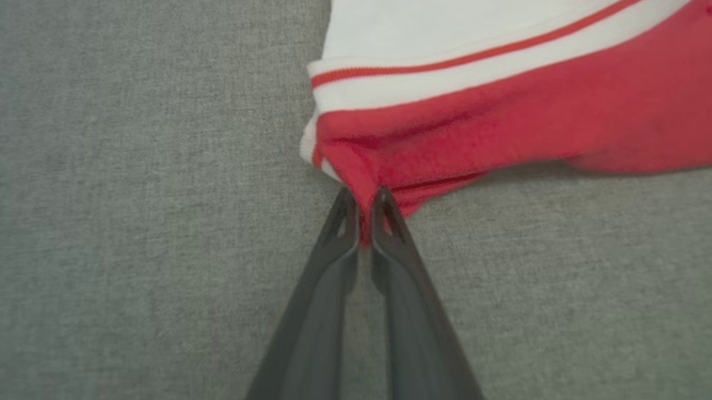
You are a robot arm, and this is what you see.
Input: If I'm looking through this camera, how far away is point (547, 286)? Answer in millimetres. Number only.
Output: 101
Input: Does the garment at pixel (527, 101) fall at a range of less than 170 millimeters from the camera?
Output: yes
Input: what is distance of point (675, 382) to the camera
Answer in millimetres. Number only.
Output: 98
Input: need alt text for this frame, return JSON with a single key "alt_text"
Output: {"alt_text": "Dark gripper jaws holding the edge of a red and white striped cloth on a grey woven surface"}
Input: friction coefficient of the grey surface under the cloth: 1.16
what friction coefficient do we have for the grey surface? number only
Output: 1.16
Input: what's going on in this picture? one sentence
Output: A dark two-finger gripper is pinching the corner of a red and white piece of fabric lying on a grey textured surface.
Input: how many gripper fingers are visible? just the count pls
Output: Two
